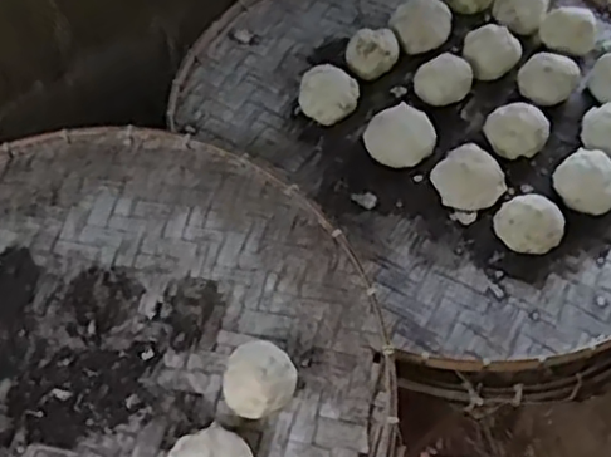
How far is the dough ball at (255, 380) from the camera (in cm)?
80.7
